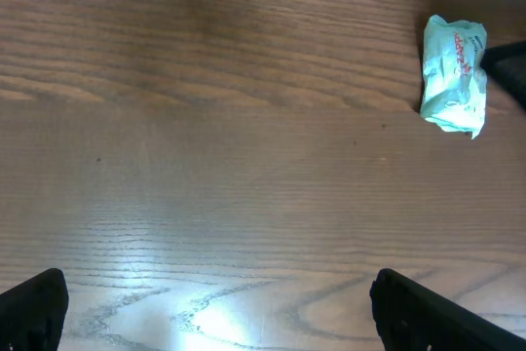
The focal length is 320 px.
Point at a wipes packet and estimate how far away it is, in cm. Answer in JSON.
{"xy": [455, 40], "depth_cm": 31.6}
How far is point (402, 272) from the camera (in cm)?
35.5
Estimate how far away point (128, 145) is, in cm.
30.3
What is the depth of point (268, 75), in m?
0.319
